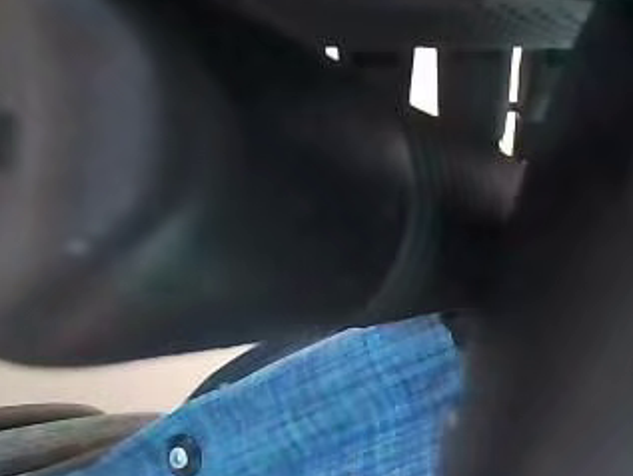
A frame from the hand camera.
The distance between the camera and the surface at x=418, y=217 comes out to 2.9 inches.
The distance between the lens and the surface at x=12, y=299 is 2.2 inches.
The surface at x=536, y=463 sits 2.8 inches from the camera.
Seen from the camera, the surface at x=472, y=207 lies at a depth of 3.1 inches.
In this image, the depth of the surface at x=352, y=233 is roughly 2.6 inches.
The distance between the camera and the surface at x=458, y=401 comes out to 3.3 inches.
